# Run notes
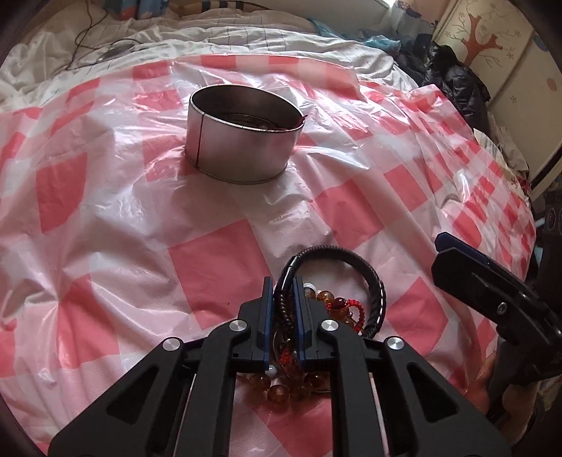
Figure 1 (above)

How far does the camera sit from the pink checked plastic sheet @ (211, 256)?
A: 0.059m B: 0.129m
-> B: 0.129m
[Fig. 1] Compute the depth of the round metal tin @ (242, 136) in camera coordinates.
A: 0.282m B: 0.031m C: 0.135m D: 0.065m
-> C: 0.135m
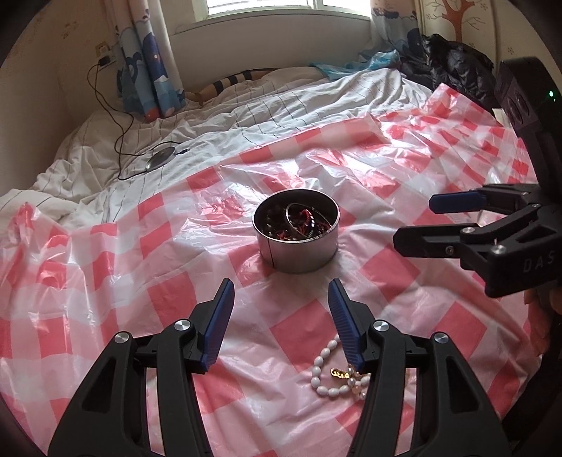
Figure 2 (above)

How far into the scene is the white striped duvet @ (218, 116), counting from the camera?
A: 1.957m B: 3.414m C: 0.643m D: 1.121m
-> C: 0.643m
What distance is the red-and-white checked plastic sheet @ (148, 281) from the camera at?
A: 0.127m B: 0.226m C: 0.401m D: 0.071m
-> B: 0.226m
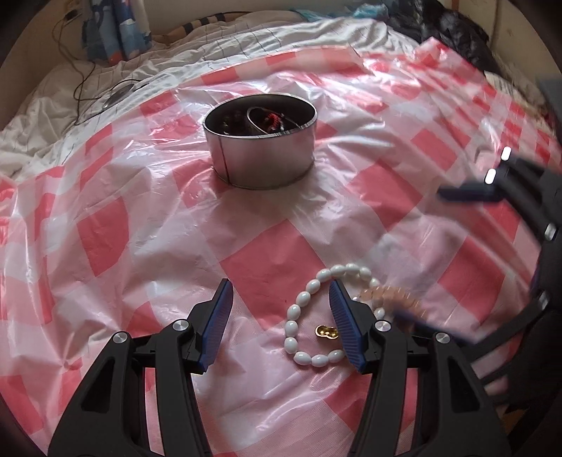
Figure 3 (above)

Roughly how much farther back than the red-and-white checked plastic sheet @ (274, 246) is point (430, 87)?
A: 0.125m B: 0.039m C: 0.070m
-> A: 0.125m
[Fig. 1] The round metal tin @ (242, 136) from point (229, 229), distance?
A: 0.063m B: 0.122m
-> A: 0.063m
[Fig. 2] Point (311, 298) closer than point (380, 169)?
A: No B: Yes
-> B: Yes
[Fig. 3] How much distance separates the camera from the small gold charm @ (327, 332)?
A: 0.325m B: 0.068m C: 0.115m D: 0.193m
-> C: 0.115m
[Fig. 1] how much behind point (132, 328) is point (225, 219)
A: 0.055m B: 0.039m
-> A: 0.055m
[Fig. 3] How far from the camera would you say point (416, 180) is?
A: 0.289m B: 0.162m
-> B: 0.162m
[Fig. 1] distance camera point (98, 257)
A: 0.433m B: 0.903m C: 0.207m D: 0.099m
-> D: 0.099m
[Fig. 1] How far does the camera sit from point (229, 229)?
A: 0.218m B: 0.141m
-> B: 0.141m
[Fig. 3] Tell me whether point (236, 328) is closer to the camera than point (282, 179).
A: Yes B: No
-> A: Yes
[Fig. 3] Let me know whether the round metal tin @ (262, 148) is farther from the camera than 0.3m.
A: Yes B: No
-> B: No
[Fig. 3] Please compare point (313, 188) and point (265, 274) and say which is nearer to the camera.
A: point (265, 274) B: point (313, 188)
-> A: point (265, 274)
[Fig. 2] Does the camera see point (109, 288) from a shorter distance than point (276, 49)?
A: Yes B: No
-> A: Yes
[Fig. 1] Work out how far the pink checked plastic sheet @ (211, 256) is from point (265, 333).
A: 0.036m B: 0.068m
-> B: 0.068m
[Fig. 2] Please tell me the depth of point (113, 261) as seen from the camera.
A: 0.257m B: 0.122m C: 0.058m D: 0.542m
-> A: 0.257m
